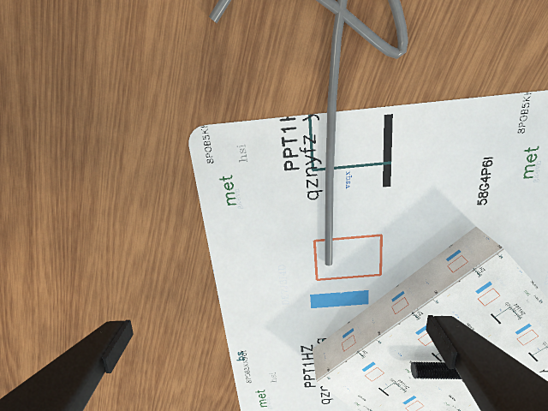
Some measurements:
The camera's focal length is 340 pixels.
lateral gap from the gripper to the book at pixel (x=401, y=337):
right by 9.4 cm
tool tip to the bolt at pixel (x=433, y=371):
19.7 cm
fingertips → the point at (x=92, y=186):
19.8 cm
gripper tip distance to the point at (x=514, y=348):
24.2 cm
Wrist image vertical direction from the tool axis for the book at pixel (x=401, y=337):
down
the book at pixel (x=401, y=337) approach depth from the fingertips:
11.1 cm
